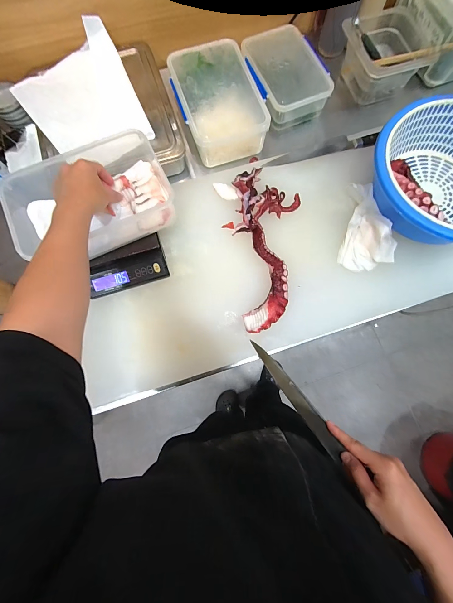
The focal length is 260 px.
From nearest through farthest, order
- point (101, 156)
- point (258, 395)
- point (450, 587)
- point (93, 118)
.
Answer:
point (450, 587) → point (101, 156) → point (93, 118) → point (258, 395)

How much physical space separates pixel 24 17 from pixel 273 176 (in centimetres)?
58.6

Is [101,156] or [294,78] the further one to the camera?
[294,78]

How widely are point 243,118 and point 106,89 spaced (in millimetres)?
302

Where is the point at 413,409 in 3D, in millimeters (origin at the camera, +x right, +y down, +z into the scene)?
(919, 533, 1262)

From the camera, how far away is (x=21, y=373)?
218mm

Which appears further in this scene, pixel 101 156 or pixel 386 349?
pixel 386 349

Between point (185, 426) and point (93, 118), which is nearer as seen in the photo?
point (93, 118)

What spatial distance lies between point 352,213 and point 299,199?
111 mm

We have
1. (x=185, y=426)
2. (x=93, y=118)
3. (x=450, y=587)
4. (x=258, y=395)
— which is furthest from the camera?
(x=185, y=426)

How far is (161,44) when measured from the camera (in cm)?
60.9

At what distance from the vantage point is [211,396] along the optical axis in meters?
1.272

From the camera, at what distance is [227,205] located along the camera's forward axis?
21.07 inches

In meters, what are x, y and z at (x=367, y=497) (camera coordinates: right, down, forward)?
(0.180, 0.249, 0.329)

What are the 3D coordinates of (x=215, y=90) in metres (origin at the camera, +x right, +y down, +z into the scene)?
(-0.022, -0.439, 0.535)

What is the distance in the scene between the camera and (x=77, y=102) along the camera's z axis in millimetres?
553

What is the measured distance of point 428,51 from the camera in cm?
52.3

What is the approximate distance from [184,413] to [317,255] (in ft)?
3.350

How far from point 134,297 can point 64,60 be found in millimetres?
564

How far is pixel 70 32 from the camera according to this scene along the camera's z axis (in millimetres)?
559

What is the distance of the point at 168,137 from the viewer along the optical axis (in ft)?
1.790

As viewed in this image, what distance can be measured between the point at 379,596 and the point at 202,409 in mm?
1022

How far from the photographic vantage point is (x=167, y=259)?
0.507m
